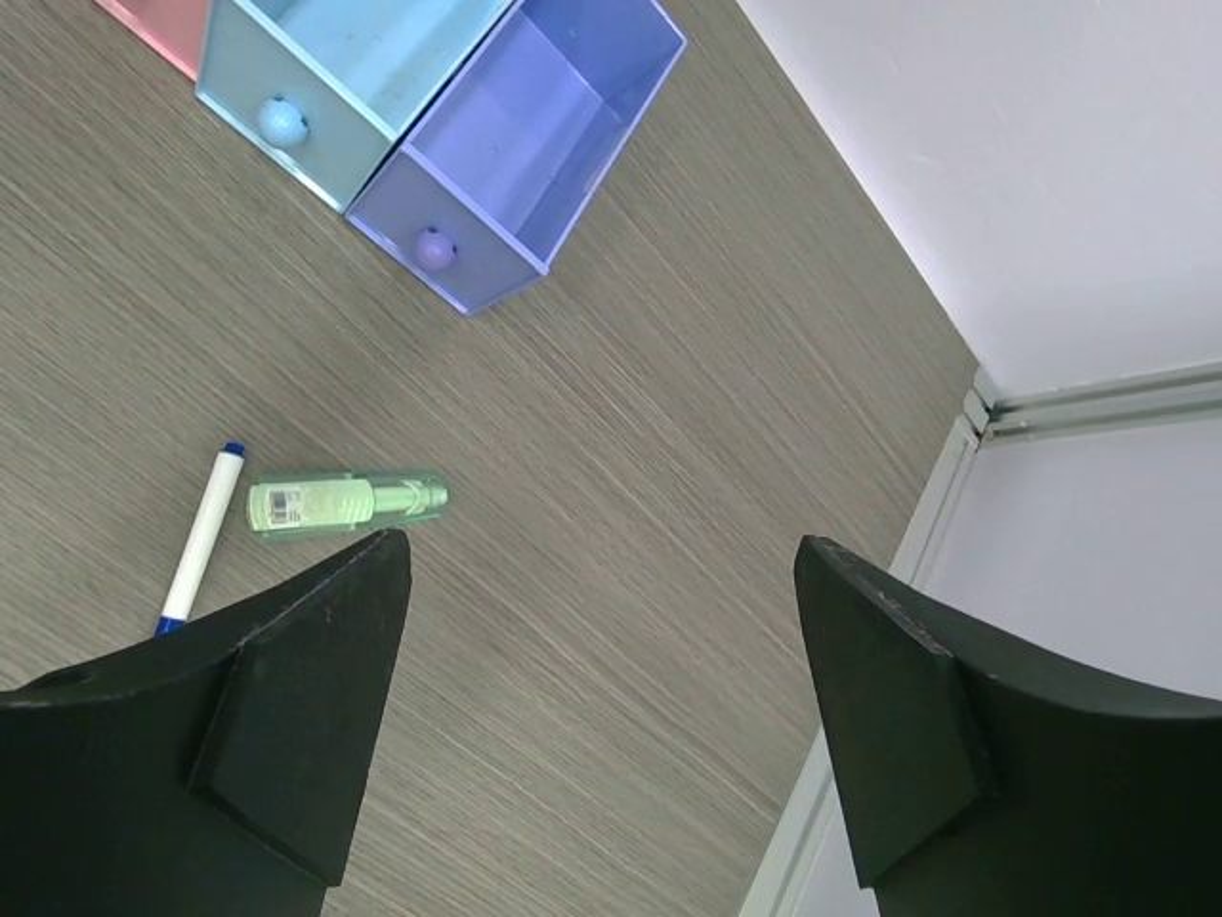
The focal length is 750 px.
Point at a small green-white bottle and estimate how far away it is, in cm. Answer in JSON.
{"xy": [308, 505], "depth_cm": 30.8}
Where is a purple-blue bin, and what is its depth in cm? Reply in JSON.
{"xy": [541, 161], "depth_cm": 40.1}
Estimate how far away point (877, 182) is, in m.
0.57
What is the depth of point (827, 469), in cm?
50.9
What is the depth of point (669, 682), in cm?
41.7
